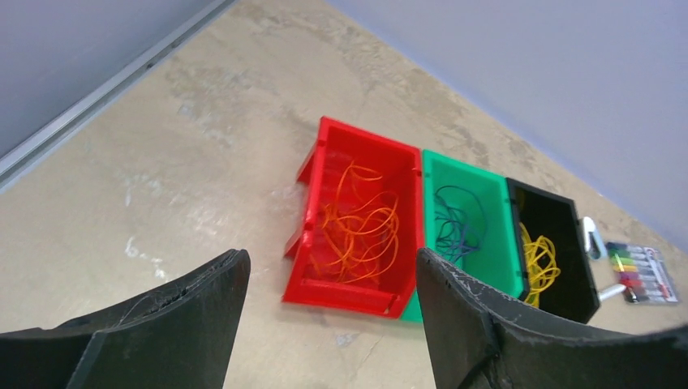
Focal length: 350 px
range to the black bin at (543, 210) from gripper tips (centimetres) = 43.1
